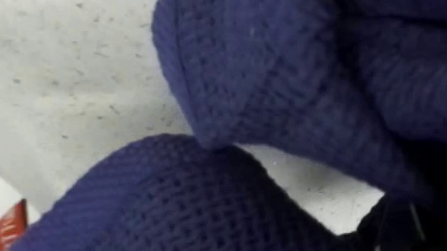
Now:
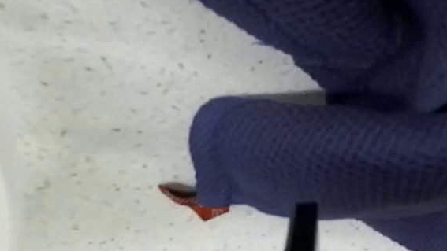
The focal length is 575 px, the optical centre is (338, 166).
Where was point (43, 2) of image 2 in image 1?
[52, 72]
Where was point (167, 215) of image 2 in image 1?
hidden
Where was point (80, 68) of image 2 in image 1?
[92, 120]
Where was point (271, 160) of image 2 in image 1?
moved
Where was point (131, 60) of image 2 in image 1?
[135, 105]
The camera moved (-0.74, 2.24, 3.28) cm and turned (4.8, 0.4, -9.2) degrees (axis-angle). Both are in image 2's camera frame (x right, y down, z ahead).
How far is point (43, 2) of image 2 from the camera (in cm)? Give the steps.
Match in image 1: (52, 72)
Lens distortion: small
With the camera's turn undone = (52, 72) rotated by (-4.8, -0.4, 9.2) degrees = (66, 76)
Disparity in y = 76 - 2 = 74 px
Pixels from centre = 76 - 166 = -90 px
Depth = (focal length * move down - pixels from centre * move ahead) / disparity = (575 * 2.24 - (-90) * 3.28) / 74 = (1288 - (-295.2)) / 74 = 1583.2 / 74 = 21.4 cm
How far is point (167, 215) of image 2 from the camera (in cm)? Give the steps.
Match in image 1: hidden, so can't triangulate
Depth by eye: about 29.6 cm
